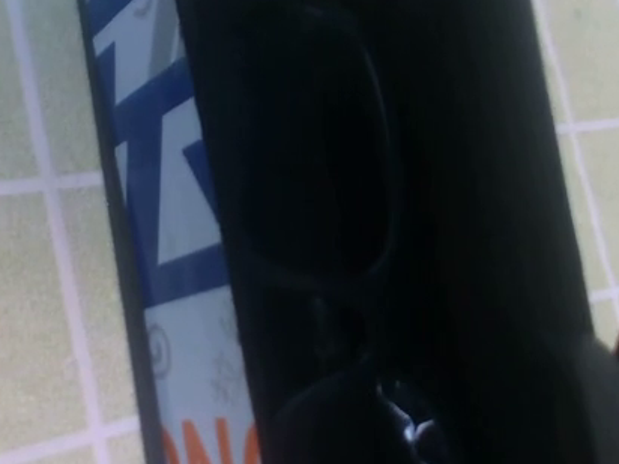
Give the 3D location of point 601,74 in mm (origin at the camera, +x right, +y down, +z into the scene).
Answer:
(90, -49, 290)

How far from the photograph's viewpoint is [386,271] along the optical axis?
16.9 centimetres

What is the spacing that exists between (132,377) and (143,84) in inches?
2.20

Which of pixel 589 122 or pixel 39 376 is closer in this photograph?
pixel 39 376

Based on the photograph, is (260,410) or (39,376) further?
(39,376)

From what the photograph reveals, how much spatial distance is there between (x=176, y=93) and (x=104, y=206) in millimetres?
36

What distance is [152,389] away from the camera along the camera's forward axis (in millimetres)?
170

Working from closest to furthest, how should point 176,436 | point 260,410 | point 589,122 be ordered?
point 260,410, point 176,436, point 589,122

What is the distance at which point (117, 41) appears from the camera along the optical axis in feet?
0.557

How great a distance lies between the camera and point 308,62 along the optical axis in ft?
0.568

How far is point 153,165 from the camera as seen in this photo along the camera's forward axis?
6.33 inches

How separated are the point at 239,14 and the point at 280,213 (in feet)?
0.124

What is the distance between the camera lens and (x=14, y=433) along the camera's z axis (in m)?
0.159

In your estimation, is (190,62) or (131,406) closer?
(190,62)

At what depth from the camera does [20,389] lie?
161mm

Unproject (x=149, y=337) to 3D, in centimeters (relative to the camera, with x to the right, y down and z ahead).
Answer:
(-3.0, 1.9, 16.7)

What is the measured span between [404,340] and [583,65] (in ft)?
0.498

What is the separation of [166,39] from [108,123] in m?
0.030

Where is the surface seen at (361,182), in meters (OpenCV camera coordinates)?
(0.010, -0.009, 0.174)

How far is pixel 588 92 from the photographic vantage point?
283 mm

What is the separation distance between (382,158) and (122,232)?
0.171 ft

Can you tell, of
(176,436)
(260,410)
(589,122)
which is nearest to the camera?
(260,410)

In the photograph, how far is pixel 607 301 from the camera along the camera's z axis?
0.868ft
